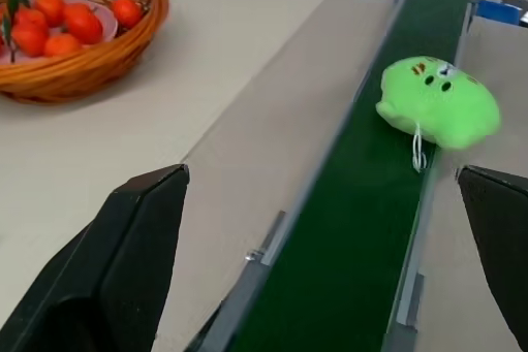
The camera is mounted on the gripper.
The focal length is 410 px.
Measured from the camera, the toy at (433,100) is 33.5 centimeters away.
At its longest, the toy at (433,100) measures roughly 10.6 centimeters.
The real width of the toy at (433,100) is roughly 6.3 centimeters.
